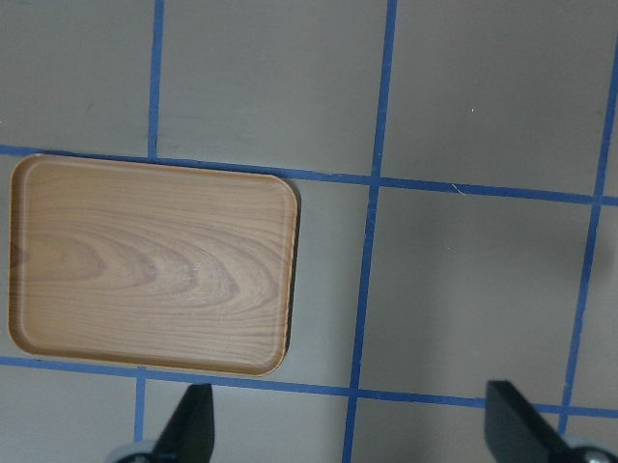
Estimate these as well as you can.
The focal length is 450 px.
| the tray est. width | 31.2 cm |
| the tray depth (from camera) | 49.7 cm |
